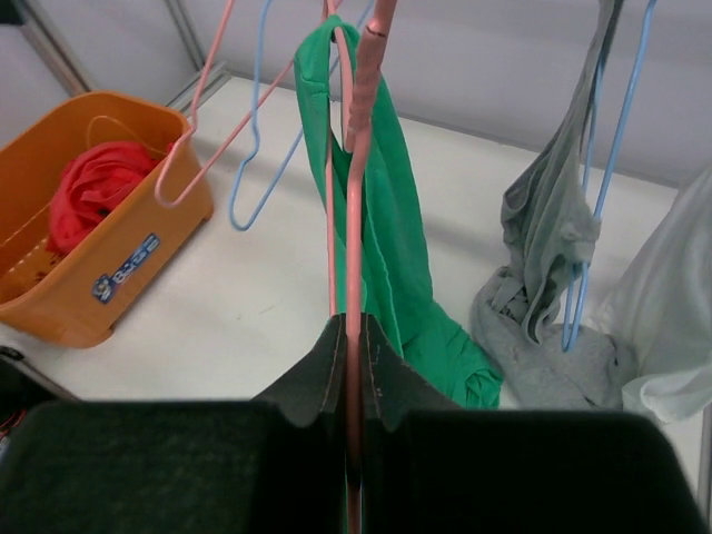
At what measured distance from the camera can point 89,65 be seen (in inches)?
32.54

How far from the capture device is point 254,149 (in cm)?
84.6

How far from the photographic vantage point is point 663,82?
61.2cm

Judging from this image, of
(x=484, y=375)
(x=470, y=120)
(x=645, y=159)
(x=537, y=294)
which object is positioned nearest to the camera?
(x=537, y=294)

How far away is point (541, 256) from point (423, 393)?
0.441m

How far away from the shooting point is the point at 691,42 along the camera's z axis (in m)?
0.564

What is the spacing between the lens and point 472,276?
647 mm

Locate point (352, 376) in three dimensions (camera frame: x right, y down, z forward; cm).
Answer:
(-0.1, 2.3, 9.5)

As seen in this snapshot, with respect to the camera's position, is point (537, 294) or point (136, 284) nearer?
point (537, 294)

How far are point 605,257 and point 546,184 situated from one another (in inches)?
10.35

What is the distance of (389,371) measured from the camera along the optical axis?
0.093 metres

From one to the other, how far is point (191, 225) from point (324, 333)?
656mm

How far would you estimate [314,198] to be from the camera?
76.3 cm

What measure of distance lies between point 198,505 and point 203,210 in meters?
0.747

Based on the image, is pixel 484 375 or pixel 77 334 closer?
pixel 484 375

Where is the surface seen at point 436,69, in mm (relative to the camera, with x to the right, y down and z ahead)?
(141, -360, 765)

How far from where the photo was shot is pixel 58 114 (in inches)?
27.62
